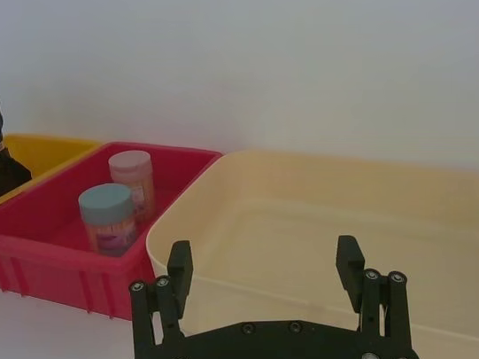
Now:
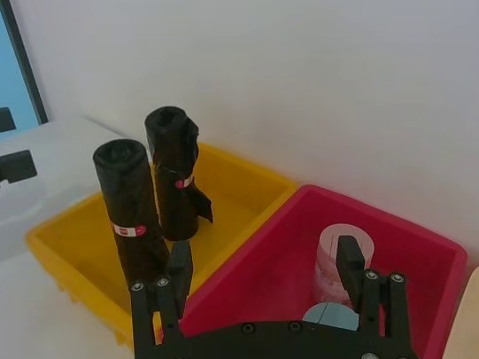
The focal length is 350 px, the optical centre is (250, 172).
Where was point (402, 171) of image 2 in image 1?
[169, 110]
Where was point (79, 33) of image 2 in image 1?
out of view
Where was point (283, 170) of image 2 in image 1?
[94, 139]
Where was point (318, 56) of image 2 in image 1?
[91, 38]
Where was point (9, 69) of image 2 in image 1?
out of view
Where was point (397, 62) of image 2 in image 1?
[140, 31]
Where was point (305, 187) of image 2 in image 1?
[109, 143]
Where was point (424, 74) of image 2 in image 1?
[157, 36]
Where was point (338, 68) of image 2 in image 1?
[107, 44]
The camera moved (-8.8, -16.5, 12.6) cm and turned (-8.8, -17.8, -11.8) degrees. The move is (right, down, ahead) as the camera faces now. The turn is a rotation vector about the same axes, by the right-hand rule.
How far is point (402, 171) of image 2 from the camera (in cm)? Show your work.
In image 1: (169, 110)
Lens distortion: small
Corrected for the turn = (169, 110) rotated by (8.8, 17.8, 11.8) degrees = (298, 50)
Parallax in y = 50 - 171 = -121 px
Pixels from centre = 50 - 172 = -122 px
Depth = (focal length * move down - pixels from centre * move ahead) / parallax = (350 * (-16.5) - (-122) * 12.6) / (-121) = (-5775 - (-1537.2)) / (-121) = -4237.8 / (-121) = 35.0 cm
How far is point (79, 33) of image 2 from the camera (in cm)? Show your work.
In image 1: out of view, so can't triangulate
Estimated depth: about 58.2 cm
